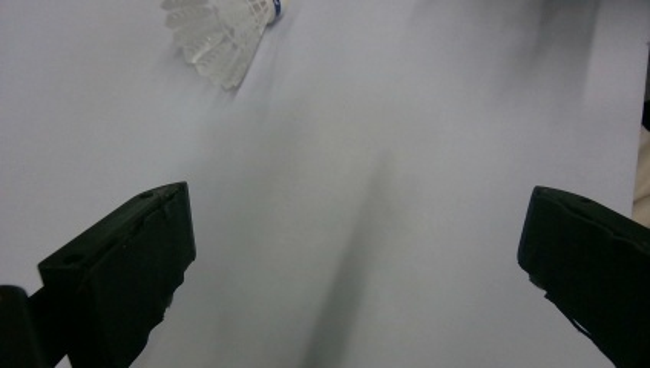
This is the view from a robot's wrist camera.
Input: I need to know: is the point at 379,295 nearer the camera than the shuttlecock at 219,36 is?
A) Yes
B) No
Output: A
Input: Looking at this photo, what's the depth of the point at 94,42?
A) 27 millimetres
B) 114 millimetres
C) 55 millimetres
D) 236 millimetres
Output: D
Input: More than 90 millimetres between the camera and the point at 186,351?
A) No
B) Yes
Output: B
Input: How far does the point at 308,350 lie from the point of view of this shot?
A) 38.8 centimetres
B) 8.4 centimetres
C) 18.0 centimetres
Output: C
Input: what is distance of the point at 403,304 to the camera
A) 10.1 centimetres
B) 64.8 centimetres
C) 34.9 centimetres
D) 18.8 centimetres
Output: D
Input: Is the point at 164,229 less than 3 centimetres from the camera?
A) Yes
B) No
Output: B
